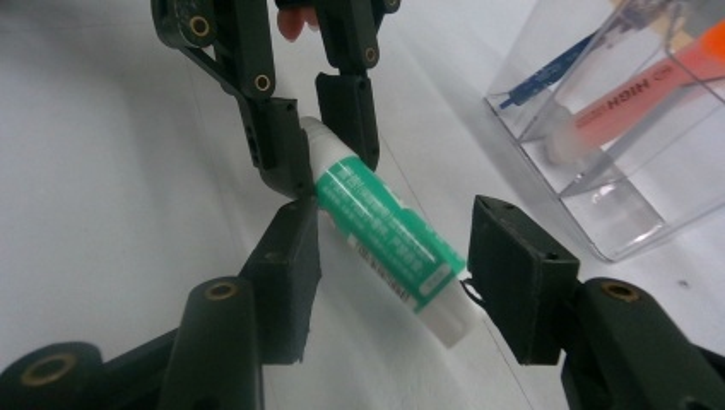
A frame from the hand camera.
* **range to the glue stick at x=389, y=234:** 0.123m
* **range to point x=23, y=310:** 0.136m
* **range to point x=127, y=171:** 0.174m
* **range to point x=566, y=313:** 0.071m
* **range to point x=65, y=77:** 0.197m
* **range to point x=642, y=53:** 0.149m
